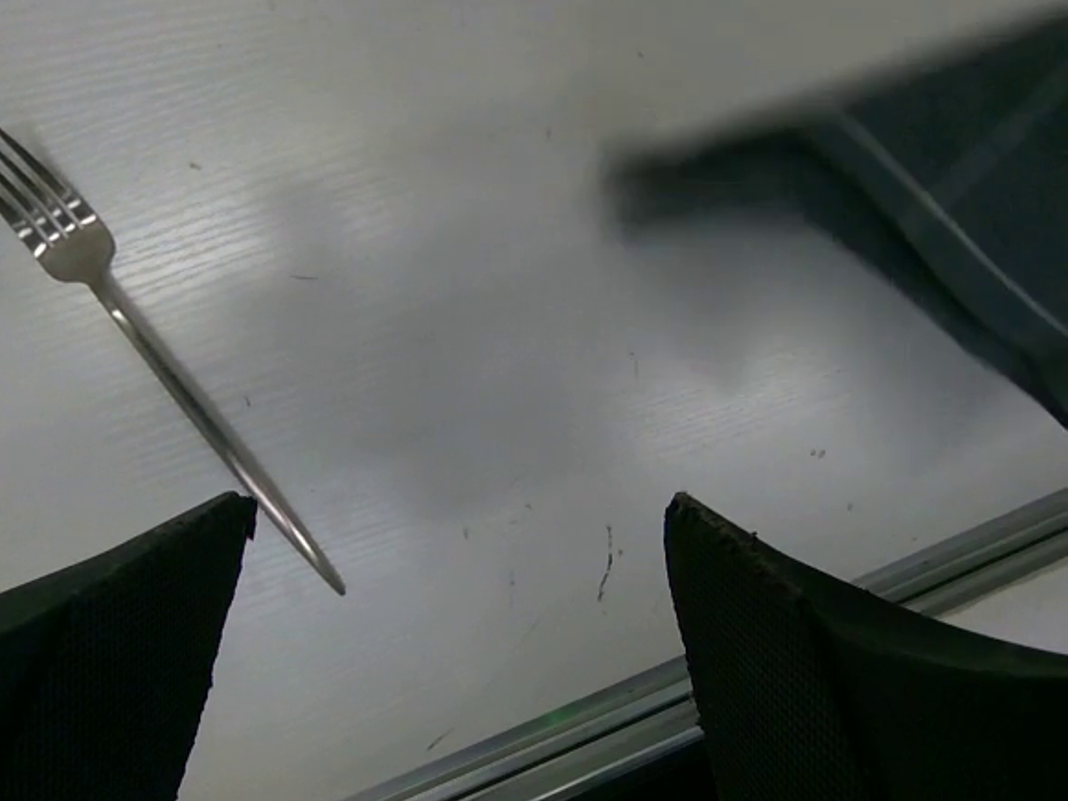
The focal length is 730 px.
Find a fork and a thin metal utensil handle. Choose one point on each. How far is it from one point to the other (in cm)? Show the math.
Fork: pixel (48, 215), depth ~ 26.0 cm
Thin metal utensil handle: pixel (195, 405), depth ~ 29.0 cm
Offset in the image plane ~ 8.0 cm
Depth offset = 29.0 - 26.0 = 3.0 cm
Straight-line distance = sqrt(offset in the image plane**2 + depth offset**2) = sqrt(8.0**2 + 3.0**2) = 8.5 cm
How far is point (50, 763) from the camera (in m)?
0.083
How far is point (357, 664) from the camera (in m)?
0.339
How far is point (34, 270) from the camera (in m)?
0.265
